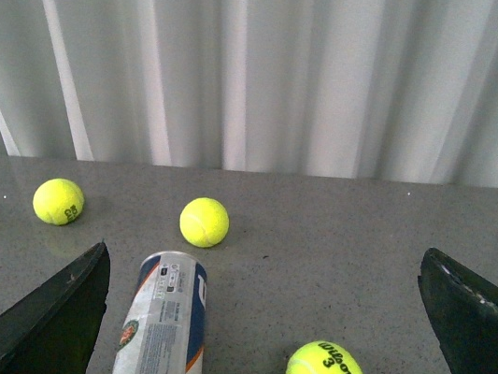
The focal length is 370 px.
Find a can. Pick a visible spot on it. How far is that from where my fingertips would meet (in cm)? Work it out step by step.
Where the fingertips would meet: at (257, 256), depth ≈ 10.0 cm
Can: at (160, 350), depth ≈ 31.3 cm
Forward = object depth - fingertip depth = 31.3 - 10.0 = 21.3 cm
Right of the fingertips ≈ -6.5 cm
Down from the fingertips ≈ 12.7 cm
Distance = √(forward² + right² + down²) = √(21.3² + (-6.5)² + 12.7²) = 25.6 cm
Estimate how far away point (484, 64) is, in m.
0.580
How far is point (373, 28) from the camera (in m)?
0.554
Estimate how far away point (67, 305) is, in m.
0.078
